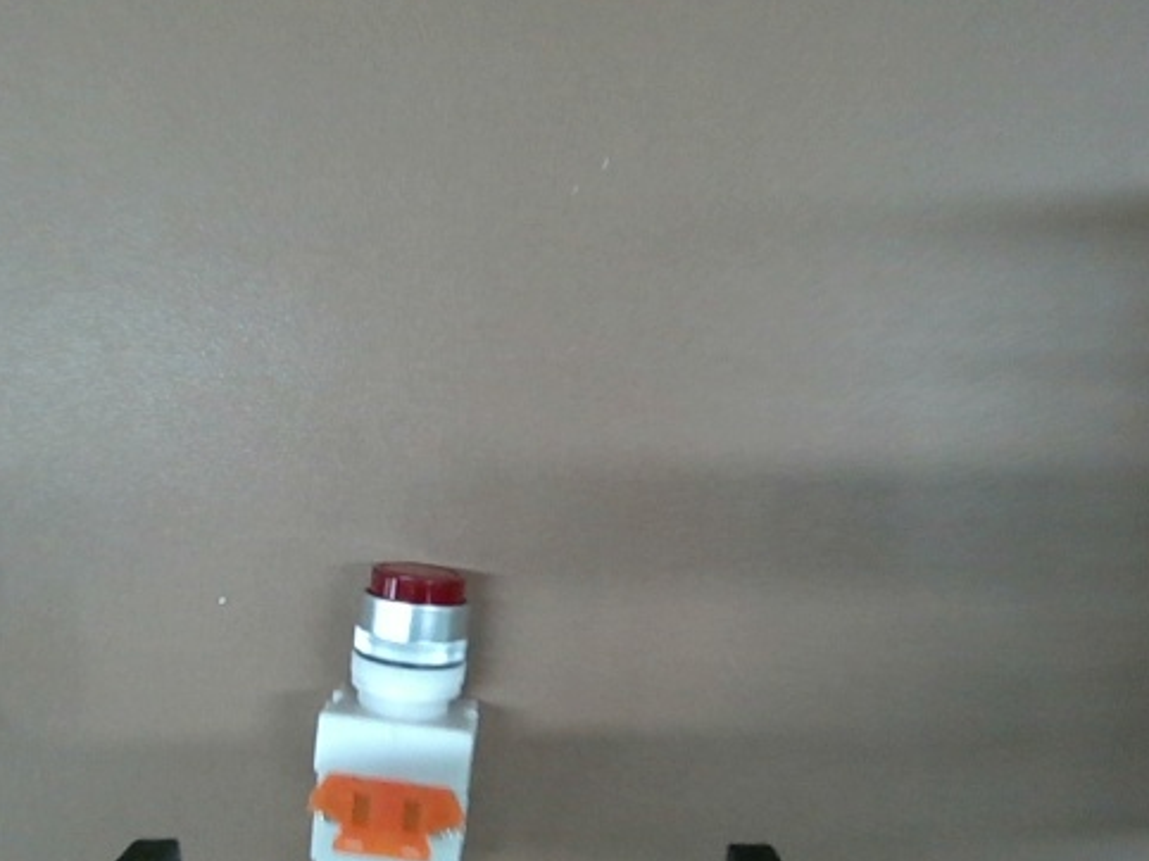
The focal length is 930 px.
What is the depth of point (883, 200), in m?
0.233
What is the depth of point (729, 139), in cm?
23.1
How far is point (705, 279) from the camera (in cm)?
23.5
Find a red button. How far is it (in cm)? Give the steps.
Location: (412, 583)
Opposite edges: (373, 579), (465, 588)
Apparent size = √((465 − 373)² + (588 − 579)²) = 92 px
Actual size ≈ 2.2 cm
Depth = focal length × actual size / apparent size = 930 × 2.2 / 92 = 22.2 cm
